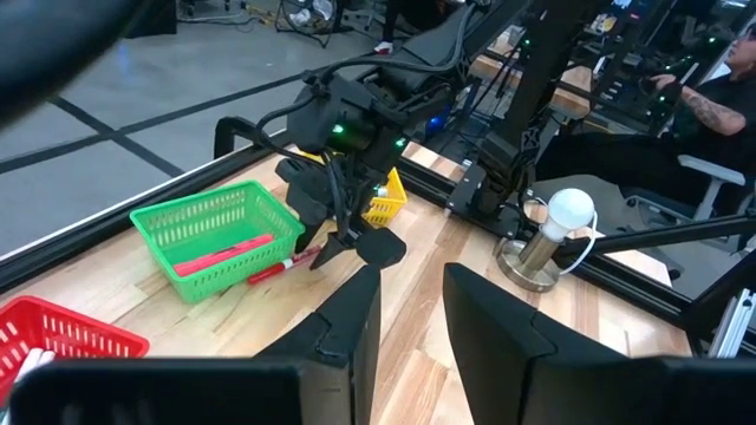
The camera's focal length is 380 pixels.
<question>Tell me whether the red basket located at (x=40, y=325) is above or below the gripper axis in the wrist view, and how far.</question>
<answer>down: 13.2 cm</answer>
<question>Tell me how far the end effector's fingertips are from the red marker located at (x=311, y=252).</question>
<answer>39.8 cm</answer>
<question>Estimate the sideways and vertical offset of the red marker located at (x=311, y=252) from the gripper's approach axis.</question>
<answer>left: 10.1 cm, down: 15.7 cm</answer>
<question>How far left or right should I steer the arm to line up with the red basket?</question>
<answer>left: 28.5 cm</answer>
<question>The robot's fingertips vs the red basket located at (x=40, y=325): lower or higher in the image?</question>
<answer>higher</answer>
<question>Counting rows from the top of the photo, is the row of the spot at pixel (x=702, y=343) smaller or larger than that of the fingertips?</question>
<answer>larger</answer>
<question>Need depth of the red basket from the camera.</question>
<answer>30.6 cm</answer>
